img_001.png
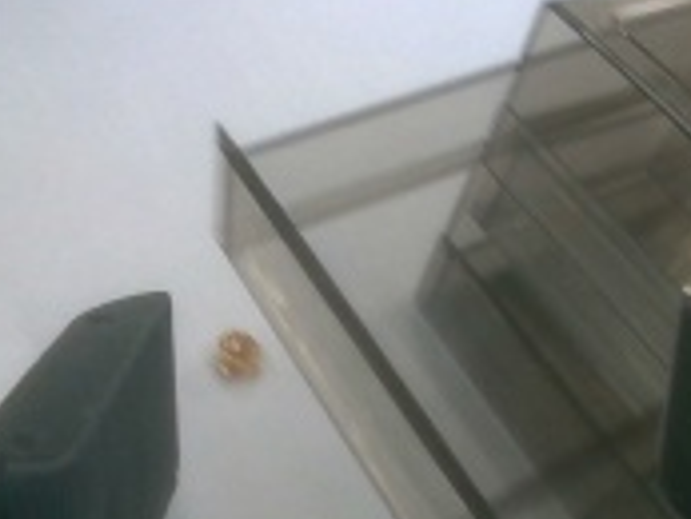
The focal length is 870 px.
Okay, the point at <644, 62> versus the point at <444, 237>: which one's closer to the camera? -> the point at <644, 62>
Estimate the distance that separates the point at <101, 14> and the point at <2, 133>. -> about 72 millimetres
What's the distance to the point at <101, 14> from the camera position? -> about 325 millimetres
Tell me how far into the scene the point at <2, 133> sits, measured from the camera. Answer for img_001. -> about 278 millimetres
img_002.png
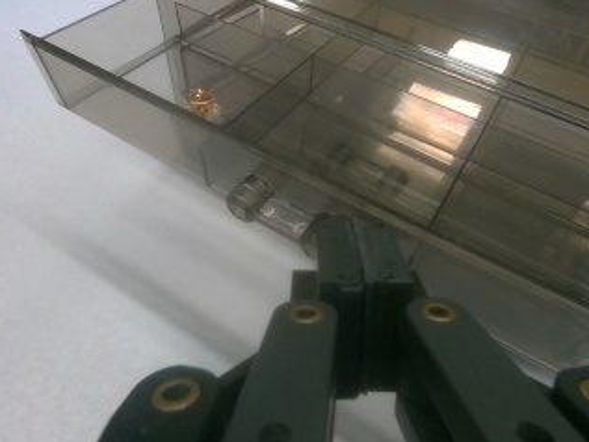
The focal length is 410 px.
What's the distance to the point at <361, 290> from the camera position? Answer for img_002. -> about 77 millimetres
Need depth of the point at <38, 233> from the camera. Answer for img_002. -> about 213 millimetres
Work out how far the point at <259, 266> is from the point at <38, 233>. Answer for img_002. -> about 116 millimetres
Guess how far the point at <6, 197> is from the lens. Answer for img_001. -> about 262 millimetres
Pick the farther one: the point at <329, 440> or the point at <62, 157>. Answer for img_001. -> the point at <62, 157>
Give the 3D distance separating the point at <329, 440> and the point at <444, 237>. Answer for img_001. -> about 64 millimetres
